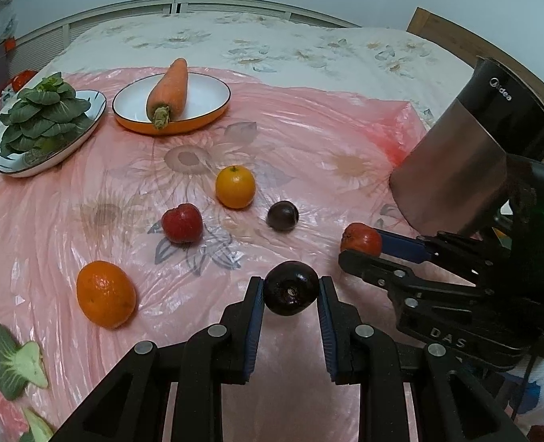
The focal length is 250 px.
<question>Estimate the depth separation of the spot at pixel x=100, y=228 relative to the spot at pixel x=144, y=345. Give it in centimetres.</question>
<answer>10.0</answer>
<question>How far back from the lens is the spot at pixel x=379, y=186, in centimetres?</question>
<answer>28.9</answer>
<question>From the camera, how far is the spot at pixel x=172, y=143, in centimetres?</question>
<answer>25.1</answer>
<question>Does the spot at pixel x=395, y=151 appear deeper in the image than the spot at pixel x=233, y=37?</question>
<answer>No</answer>
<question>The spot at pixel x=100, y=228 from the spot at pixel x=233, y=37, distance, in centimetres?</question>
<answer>69.9</answer>
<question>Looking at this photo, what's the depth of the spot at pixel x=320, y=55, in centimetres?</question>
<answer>63.7</answer>
